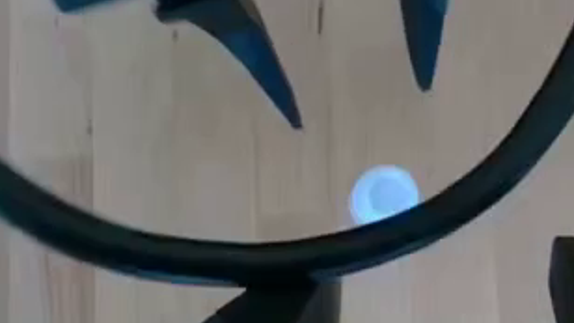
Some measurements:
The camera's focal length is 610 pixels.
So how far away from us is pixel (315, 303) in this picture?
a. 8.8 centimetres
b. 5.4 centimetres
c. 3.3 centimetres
a

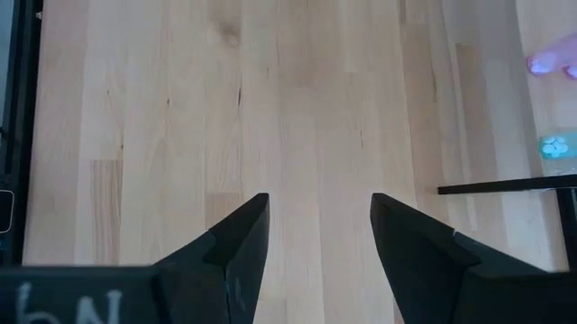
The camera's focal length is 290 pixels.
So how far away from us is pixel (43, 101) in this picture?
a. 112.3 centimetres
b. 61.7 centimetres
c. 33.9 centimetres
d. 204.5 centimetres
c

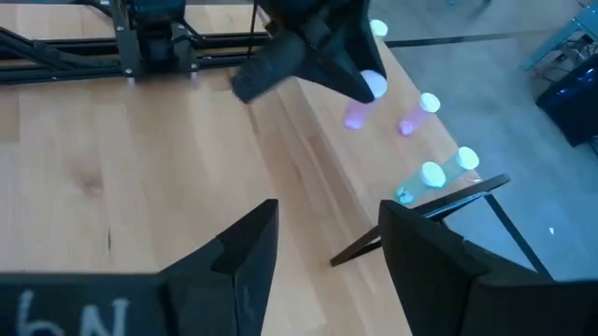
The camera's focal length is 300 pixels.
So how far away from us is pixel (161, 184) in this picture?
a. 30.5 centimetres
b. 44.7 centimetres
b

